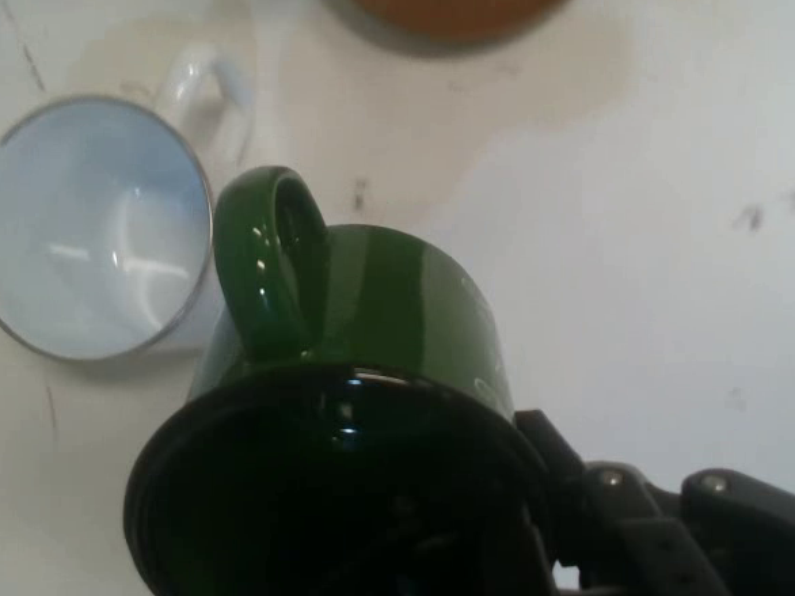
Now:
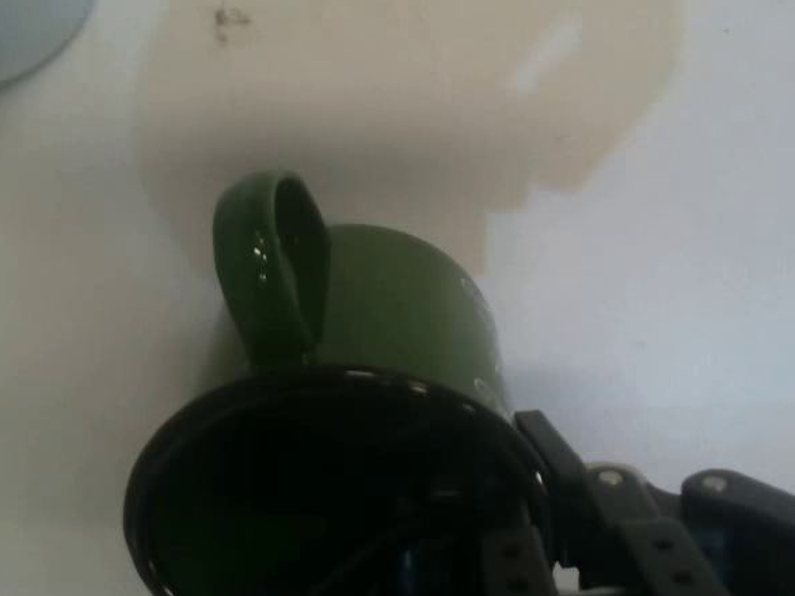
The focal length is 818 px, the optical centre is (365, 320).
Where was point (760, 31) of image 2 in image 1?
[625, 392]
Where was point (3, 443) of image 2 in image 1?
[115, 580]
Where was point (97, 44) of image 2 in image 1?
hidden
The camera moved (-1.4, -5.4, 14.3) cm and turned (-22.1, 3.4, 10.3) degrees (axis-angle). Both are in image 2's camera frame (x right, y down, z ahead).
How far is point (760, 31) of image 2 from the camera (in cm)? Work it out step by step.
Match in image 1: (625, 392)
Lens distortion: small
Corrected for the turn = (625, 392) rotated by (22.1, -3.4, -10.3) degrees = (564, 26)
Disparity in x = 564 - 760 = -196 px
Pixels from centre = 564 - 365 = 199 px
Depth = (focal length * move right - pixels from centre * move ahead) / disparity = (818 * (-1.4) - 199 * 14.3) / (-196) = (-1145.2 - 2845.7) / (-196) = -3990.9 / (-196) = 20.4 cm
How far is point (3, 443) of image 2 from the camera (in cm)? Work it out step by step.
Match in image 1: (115, 580)
Lens distortion: small
Corrected for the turn = (115, 580) rotated by (22.1, -3.4, -10.3) degrees = (97, 302)
Disparity in y = 302 - 443 = -141 px
Pixels from centre = 302 - 320 = -18 px
Depth = (focal length * move down - pixels from centre * move ahead) / disparity = (818 * (-5.4) - (-18) * 14.3) / (-141) = (-4417.2 - (-257.4)) / (-141) = -4159.8 / (-141) = 29.5 cm
